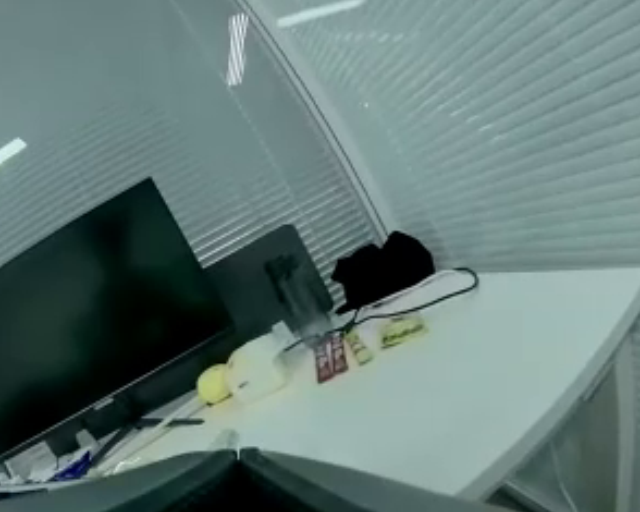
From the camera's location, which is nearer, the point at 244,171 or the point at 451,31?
the point at 451,31

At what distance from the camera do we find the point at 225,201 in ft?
2.587

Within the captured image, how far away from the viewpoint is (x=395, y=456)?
284 mm

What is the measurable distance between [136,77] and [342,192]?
0.635 metres

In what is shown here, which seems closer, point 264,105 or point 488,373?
point 488,373

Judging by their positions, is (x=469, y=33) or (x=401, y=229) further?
(x=401, y=229)

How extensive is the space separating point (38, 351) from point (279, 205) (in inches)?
25.53

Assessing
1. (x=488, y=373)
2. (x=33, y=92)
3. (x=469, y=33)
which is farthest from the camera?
(x=33, y=92)

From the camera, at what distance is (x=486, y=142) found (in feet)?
1.759

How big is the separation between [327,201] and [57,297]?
67.7cm

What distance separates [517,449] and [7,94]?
1.224m

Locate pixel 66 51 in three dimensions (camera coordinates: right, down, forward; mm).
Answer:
(-658, -602, 671)

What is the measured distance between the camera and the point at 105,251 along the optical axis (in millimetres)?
544

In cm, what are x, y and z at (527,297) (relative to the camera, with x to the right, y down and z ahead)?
(29.2, 5.1, 44.6)

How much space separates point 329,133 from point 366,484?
0.884 meters

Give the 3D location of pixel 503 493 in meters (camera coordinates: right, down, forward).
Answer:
(0.170, 0.194, 0.238)

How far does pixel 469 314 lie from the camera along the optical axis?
0.485 m

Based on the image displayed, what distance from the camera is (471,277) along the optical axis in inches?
23.90

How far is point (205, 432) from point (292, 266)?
34.3 centimetres

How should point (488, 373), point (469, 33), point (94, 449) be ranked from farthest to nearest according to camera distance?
point (94, 449) > point (469, 33) > point (488, 373)

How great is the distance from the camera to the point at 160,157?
2.441 ft

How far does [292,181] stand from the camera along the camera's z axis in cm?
85.0

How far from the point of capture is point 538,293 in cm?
44.1
